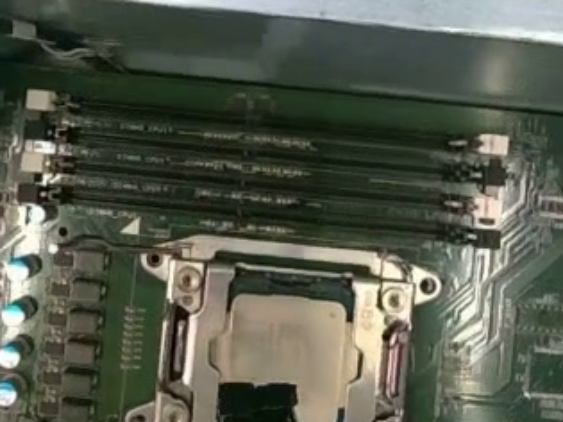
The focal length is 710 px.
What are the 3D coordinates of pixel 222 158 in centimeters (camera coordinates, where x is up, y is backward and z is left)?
(1.8, -24.1, 2.0)

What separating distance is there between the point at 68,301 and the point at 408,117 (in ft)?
0.432

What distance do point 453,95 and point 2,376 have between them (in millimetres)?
176

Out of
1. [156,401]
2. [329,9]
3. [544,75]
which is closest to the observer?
[329,9]

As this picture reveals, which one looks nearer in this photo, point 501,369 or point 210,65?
point 210,65

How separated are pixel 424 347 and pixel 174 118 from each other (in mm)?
116

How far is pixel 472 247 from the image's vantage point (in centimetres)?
25.2

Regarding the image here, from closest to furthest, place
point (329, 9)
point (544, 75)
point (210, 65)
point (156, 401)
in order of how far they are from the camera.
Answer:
point (329, 9), point (544, 75), point (210, 65), point (156, 401)

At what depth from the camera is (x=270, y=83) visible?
0.235 m

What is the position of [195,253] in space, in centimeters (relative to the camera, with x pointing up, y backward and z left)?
(-1.4, -24.2, 2.9)

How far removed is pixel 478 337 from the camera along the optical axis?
0.254 meters

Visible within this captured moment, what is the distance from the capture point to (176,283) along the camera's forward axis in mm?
239

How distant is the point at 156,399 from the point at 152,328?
23 millimetres

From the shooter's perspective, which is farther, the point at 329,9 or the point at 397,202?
the point at 397,202

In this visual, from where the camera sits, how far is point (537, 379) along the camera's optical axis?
10.13 inches

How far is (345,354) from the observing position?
243 millimetres

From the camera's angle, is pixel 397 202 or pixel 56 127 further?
pixel 397 202

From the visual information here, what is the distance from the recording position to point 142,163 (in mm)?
239

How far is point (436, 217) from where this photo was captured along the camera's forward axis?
9.72 inches

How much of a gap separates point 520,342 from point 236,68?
0.444ft

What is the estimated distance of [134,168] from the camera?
239mm

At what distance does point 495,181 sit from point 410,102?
0.123ft

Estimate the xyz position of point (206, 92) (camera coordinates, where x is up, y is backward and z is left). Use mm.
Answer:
(41, -239, 26)
